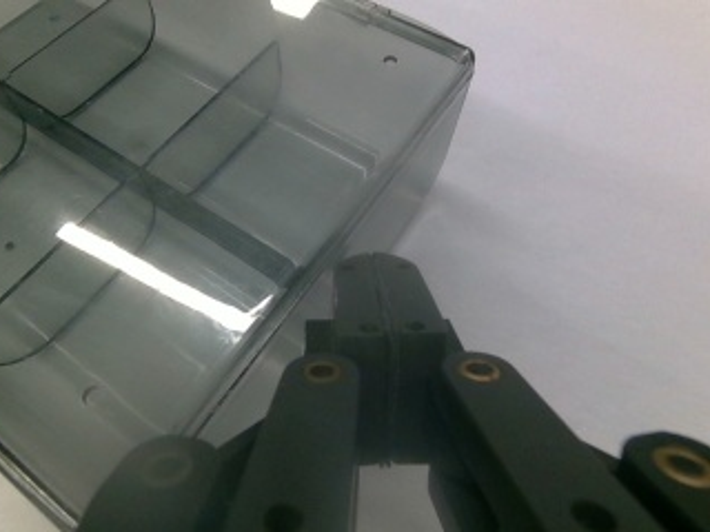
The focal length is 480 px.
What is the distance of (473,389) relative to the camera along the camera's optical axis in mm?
67

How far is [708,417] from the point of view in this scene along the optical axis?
0.13 m

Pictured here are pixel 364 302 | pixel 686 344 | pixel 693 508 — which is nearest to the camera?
pixel 693 508

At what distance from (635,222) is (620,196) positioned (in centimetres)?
1.0

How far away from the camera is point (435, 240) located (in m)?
0.15

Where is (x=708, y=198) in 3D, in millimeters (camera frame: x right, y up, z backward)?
(111, 21, -157)

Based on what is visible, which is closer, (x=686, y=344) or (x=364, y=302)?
(x=364, y=302)

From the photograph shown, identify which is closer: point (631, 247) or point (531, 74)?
point (631, 247)

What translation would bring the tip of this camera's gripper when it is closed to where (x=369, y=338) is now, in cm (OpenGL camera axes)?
(-0.1, -0.5, 3.6)

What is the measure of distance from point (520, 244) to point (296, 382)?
10.1 cm

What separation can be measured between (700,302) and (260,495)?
0.462ft

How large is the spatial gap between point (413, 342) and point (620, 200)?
11.3 centimetres

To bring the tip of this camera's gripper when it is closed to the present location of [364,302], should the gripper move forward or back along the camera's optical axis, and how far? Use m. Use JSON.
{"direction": "back", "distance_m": 0.027}

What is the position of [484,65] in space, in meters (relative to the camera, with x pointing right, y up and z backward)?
(0.048, 0.075, -0.182)

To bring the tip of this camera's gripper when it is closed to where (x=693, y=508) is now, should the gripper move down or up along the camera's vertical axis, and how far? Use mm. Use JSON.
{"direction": "down", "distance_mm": 19}

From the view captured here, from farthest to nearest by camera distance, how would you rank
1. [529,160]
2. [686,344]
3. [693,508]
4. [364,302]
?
1. [529,160]
2. [686,344]
3. [364,302]
4. [693,508]

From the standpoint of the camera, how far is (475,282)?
0.462ft

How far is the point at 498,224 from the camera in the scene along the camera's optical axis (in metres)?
0.15

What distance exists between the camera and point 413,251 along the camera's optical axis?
0.14 meters

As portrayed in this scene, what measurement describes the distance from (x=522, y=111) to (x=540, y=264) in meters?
0.06

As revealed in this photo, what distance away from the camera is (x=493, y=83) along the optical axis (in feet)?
0.58

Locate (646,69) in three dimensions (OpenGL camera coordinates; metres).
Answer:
(0.107, 0.072, -0.182)

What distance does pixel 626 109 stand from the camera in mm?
173

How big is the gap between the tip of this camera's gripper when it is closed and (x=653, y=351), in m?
0.08

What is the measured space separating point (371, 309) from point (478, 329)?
0.197 feet

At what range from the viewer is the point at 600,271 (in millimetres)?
144

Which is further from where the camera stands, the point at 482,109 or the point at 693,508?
the point at 482,109
